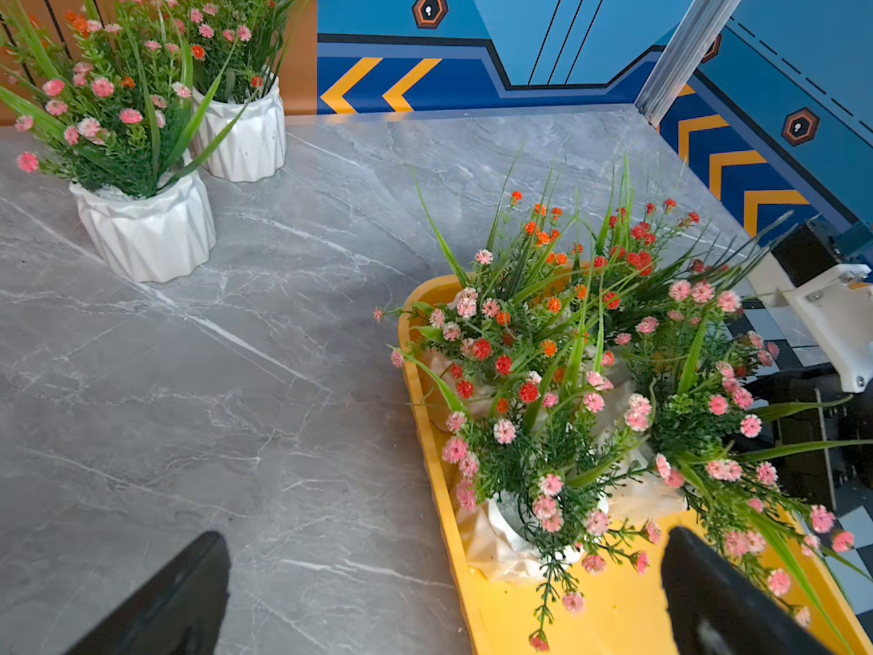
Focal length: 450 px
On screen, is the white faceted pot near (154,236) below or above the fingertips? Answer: Above
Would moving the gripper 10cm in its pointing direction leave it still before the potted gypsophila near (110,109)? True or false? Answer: True
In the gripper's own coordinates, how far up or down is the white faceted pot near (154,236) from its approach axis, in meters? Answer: down by 0.026
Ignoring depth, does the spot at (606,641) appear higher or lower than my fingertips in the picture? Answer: Lower
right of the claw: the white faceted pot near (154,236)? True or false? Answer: False
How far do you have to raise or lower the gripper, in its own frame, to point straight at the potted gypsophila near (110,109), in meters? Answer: up by 0.062
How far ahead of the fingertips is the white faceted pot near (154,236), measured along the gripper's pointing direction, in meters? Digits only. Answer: 0.262
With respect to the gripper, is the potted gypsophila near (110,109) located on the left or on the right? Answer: left
